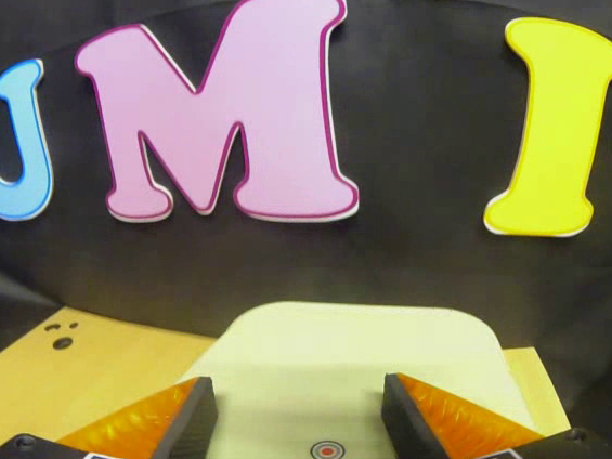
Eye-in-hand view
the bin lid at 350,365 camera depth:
206 millimeters.
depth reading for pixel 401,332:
242 millimeters.
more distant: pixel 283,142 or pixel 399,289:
Pixel 399,289.
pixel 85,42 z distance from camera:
326 millimeters.
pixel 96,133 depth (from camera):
394 millimeters.
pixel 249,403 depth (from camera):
169 millimeters.
